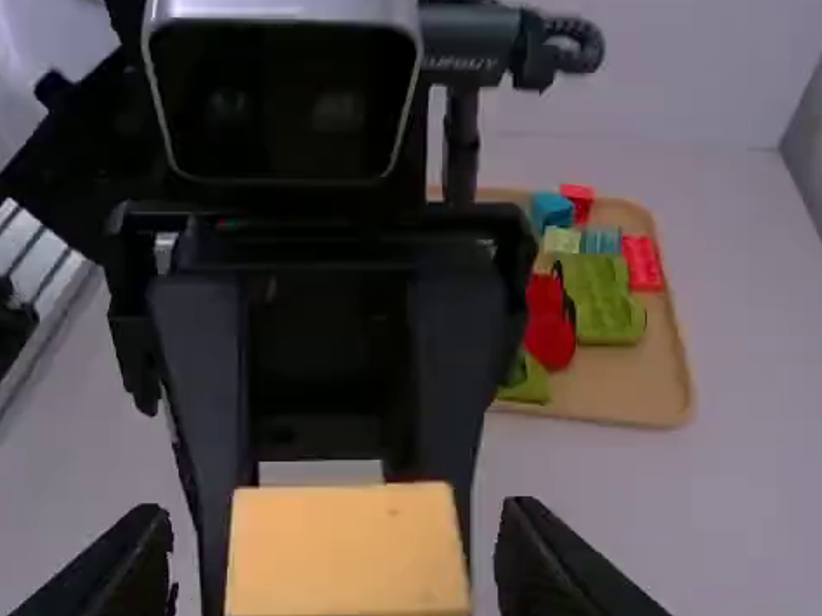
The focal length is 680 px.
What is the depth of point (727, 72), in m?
0.699
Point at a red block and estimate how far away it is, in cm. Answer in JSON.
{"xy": [637, 247], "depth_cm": 61.5}
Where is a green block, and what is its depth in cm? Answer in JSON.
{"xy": [526, 386], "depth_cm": 50.8}
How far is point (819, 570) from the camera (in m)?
0.425
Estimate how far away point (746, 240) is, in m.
0.644
